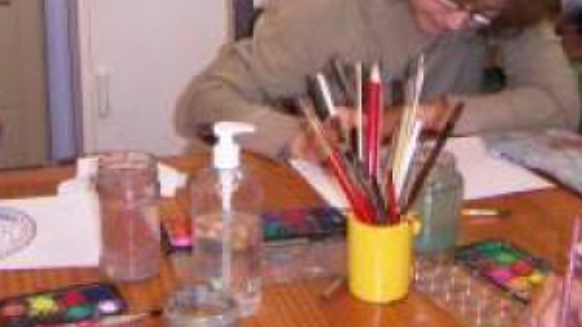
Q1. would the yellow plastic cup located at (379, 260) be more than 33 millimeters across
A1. Yep.

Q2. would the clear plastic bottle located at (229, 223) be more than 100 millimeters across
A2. Nope.

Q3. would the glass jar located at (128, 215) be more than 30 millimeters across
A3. Yep.

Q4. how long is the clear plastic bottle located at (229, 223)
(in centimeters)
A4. 18.1 centimeters.

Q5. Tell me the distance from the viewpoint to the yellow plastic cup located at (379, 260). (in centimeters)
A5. 150.8 centimeters.

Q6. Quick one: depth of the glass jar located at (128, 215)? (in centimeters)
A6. 159.5 centimeters.

